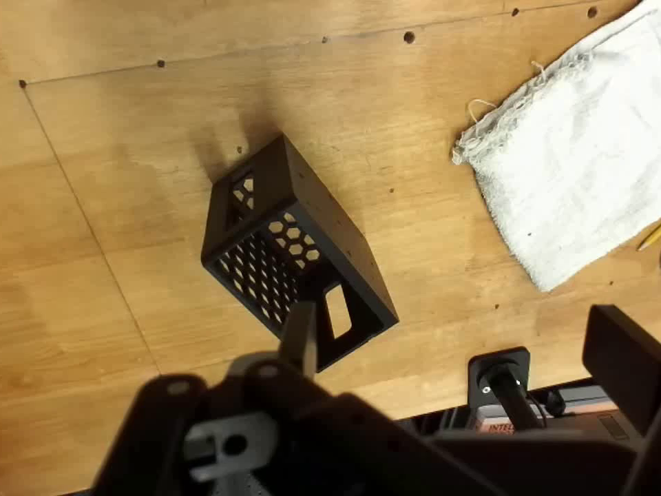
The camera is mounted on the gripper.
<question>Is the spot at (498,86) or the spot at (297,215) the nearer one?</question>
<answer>The spot at (297,215)</answer>
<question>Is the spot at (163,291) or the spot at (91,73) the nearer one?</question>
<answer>The spot at (91,73)</answer>
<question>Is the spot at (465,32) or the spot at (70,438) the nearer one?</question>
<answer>The spot at (465,32)</answer>
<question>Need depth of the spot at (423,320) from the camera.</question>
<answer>560 millimeters</answer>
